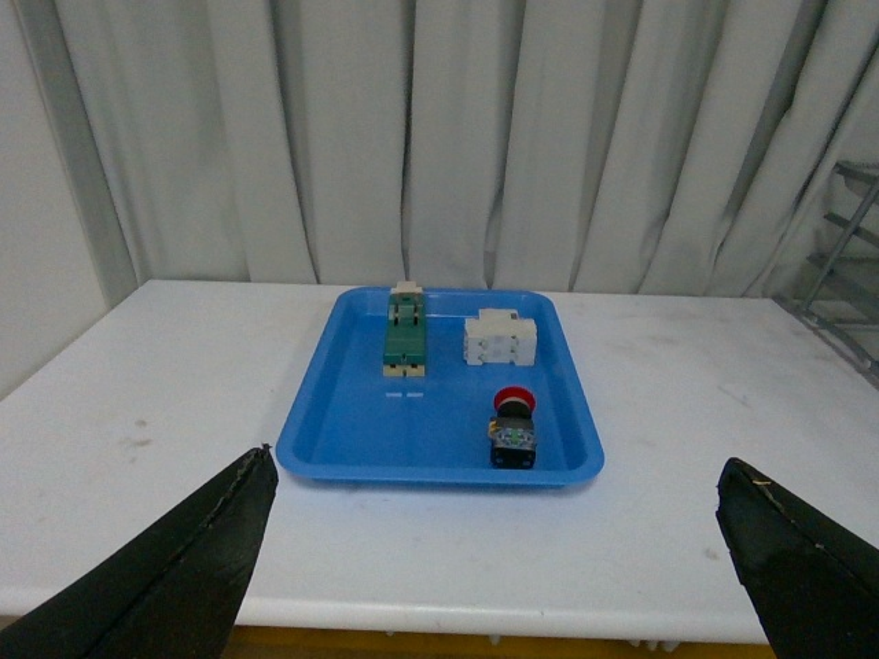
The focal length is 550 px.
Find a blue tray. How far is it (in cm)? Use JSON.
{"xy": [361, 426], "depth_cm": 51.3}
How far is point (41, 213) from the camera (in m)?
0.588
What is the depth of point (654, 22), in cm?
56.0
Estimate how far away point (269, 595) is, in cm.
36.3
